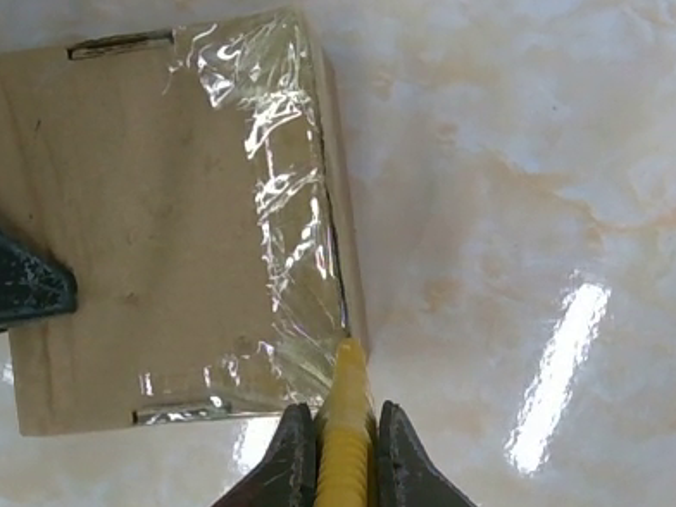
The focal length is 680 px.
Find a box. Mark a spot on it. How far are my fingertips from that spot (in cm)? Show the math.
Where the fingertips would meet: pixel (355, 421), depth ≈ 14.9 cm
Box: pixel (168, 161), depth ≈ 19.1 cm
Ahead = object depth - fingertip depth = 19.1 - 14.9 = 4.2 cm
Right of the fingertips ≈ -5.4 cm
Down from the fingertips ≈ -6.8 cm
Total distance = sqrt(ahead^2 + right^2 + down^2) = sqrt(4.2^2 + (-5.4)^2 + (-6.8)^2) = 9.6 cm
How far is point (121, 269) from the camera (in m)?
0.197
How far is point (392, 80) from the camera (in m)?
0.239
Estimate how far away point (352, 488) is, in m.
0.107
